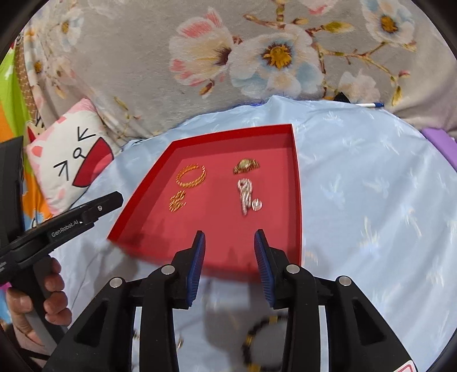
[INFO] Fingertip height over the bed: 6.9 centimeters.
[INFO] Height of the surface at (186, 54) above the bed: 21.0 centimeters.
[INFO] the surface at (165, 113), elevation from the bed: 6.6 centimeters.
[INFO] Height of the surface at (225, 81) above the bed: 10.9 centimeters.
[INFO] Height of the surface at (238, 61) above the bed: 15.4 centimeters.
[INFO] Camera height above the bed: 18.3 centimeters.
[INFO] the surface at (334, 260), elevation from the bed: 0.0 centimeters.
